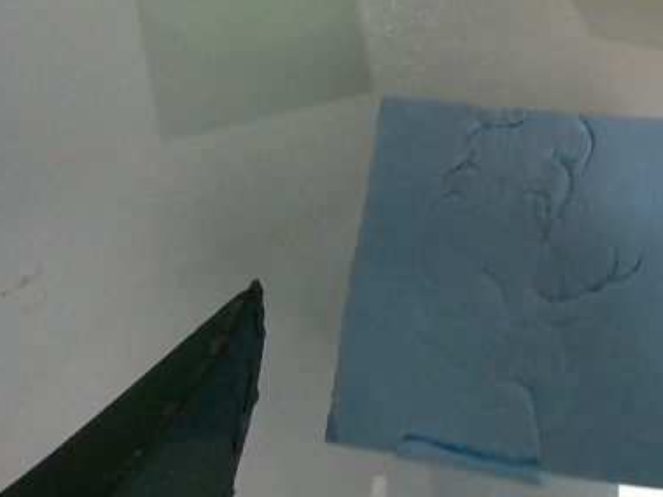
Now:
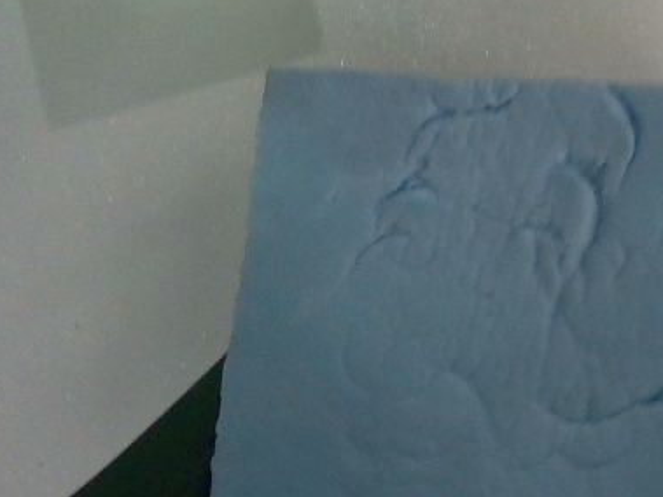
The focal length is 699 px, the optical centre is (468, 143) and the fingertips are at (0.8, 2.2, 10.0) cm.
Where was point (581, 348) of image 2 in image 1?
[557, 260]
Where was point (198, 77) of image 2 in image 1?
[279, 105]
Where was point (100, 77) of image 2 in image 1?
[204, 103]
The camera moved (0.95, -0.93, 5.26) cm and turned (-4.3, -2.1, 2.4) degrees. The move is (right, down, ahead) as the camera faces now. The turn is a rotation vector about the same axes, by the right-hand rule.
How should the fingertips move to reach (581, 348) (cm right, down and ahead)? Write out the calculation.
Match in image 1: (557, 260)
Lens distortion: small
Without the rotation = (557, 260) rotated by (4.3, 2.1, -2.4) degrees = (586, 203)
Disparity in y = 203 - 348 = -145 px
Pixels from centre = 203 - 143 = 60 px
Depth = (focal length * move down - pixels from centre * move ahead) / disparity = (699 * (-0.93) - 60 * 5.26) / (-145) = (-650.07 - 315.6) / (-145) = -965.67 / (-145) = 6.7 cm
Right of the camera = (x - centre x) * depth / focal length = (581 - 468) * 6.7 / 699 = 1.1 cm
Down from the camera = (y - centre y) * depth / focal length = (348 - 143) * 6.7 / 699 = 2.0 cm
From the fingertips = (right, down, depth) - fingertips = (1.1, 2.0, 6.7) - (0.8, 2.2, 10.0) = (0.3, -0.2, -3.3) cm
Would closing now pinch that exact spot? no
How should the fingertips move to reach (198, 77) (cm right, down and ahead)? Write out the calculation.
Match in image 1: (279, 105)
Lens distortion: small
Without the rotation = (279, 105) rotated by (4.3, 2.1, -2.4) degrees = (303, 60)
Disparity in x = 303 - 198 = 105 px
Pixels from centre = 303 - 468 = -165 px
Depth = (focal length * move right - pixels from centre * move ahead) / disparity = (699 * 0.95 - (-165) * 5.26) / 105 = (664.05 - (-867.9)) / 105 = 1531.95 / 105 = 14.6 cm
Right of the camera = (x - centre x) * depth / focal length = (198 - 468) * 14.6 / 699 = -5.6 cm
Down from the camera = (y - centre y) * depth / focal length = (77 - 143) * 14.6 / 699 = -1.4 cm
From the fingertips = (right, down, depth) - fingertips = (-5.6, -1.4, 14.6) - (0.8, 2.2, 10.0) = (-6.4, -3.6, 4.6) cm
Would closing now pinch that exact spot? no
